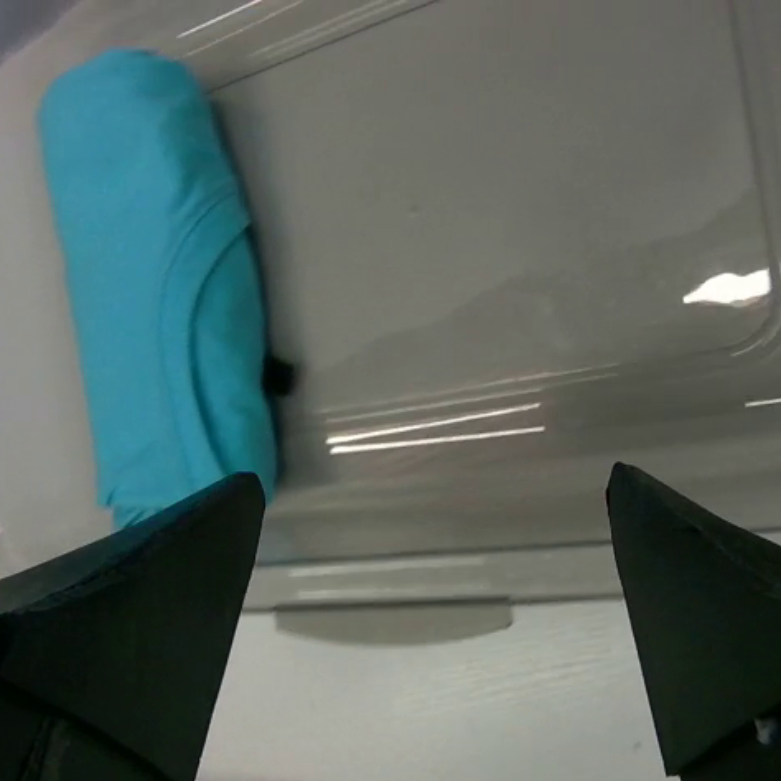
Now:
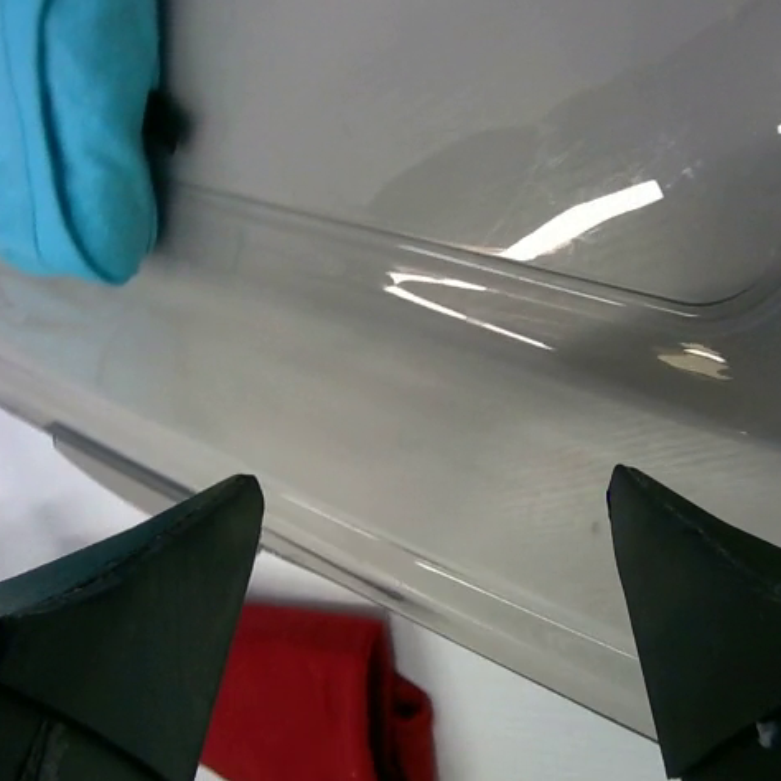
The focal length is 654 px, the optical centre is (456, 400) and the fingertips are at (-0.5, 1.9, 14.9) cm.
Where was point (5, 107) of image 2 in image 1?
[157, 397]
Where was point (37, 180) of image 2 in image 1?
[190, 440]
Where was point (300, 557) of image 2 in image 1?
out of view
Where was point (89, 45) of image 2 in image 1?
[227, 327]
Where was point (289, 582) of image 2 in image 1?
out of view
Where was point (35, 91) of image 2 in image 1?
[188, 373]
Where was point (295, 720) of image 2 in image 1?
out of view
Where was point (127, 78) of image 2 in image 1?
[252, 347]
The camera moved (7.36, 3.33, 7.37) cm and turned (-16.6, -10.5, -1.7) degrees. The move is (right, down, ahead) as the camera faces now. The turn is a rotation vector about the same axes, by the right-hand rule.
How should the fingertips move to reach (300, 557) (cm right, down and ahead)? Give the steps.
Same point in image 1: out of view, so can't triangulate
Depth by eye ≈ 31.2 cm
Right of the camera = (x - centre x) * depth / focal length = (300 - 456) * 31.2 / 654 = -7.4 cm
Down from the camera = (y - centre y) * depth / focal length = (557 - 400) * 31.2 / 654 = 7.5 cm
Offset = (right, down, depth) - fingertips = (-7.4, 7.5, 31.2) - (-0.5, 1.9, 14.9) = (-6.9, 5.6, 16.3) cm
Would closing now pinch that exact spot? no
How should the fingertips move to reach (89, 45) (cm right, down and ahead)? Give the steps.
Same point in image 1: (227, 327)
Lens distortion: small
Corrected for the turn = (227, 327) rotated by (16.6, 10.5, 1.7) degrees = (348, 125)
Shift in x = 348 - 89 = 259 px
Pixels from centre = 348 - 456 = -108 px
Depth = (focal length * move right - pixels from centre * move ahead) / shift = (654 * 7.36 - (-108) * 7.37) / 259 = (4813.44 - (-795.96)) / 259 = 5609.4 / 259 = 21.7 cm
Right of the camera ≈ -12.4 cm
Down from the camera ≈ -12.0 cm
Offset = (right, down, depth) - fingertips = (-12.4, -12.0, 21.7) - (-0.5, 1.9, 14.9) = (-11.9, -13.9, 6.8) cm
Would closing now pinch that exact spot? no
